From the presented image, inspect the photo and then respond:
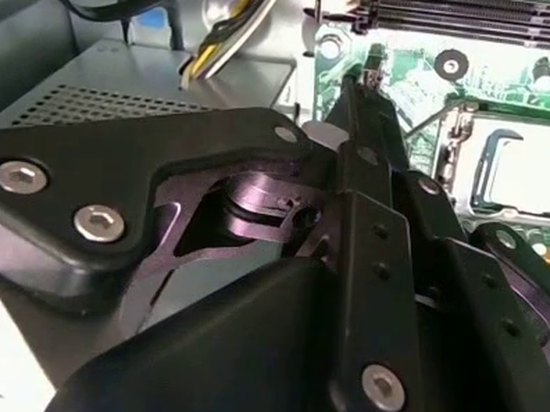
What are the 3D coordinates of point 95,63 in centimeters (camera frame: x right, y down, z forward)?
(-7.0, -5.6, 21.7)

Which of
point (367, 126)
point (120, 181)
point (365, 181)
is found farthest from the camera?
point (367, 126)

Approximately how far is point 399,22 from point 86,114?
10.9cm

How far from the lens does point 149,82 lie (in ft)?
0.673

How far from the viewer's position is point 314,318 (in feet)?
0.260

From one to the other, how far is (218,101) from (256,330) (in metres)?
0.132

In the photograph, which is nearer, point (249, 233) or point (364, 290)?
point (364, 290)

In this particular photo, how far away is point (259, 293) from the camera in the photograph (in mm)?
79

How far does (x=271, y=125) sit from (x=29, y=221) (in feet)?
0.184

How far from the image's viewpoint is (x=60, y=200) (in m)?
0.074

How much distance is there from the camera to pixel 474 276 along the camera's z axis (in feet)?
0.305

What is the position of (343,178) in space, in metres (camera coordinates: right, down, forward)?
(0.014, -0.006, 0.110)

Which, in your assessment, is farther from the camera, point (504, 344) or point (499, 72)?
point (499, 72)

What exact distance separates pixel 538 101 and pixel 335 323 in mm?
152

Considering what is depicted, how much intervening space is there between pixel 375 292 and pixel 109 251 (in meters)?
0.036

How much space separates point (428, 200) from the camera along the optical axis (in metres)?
0.119

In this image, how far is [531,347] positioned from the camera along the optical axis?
0.081 m

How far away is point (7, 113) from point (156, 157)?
122 mm

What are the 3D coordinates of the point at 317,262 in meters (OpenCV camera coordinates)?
(0.007, 0.009, 0.090)

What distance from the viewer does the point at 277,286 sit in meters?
0.082

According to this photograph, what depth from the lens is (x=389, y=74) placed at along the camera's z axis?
19.7 centimetres

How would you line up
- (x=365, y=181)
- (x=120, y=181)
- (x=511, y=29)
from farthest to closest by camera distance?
(x=511, y=29) > (x=365, y=181) > (x=120, y=181)

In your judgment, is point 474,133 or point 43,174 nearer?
point 43,174
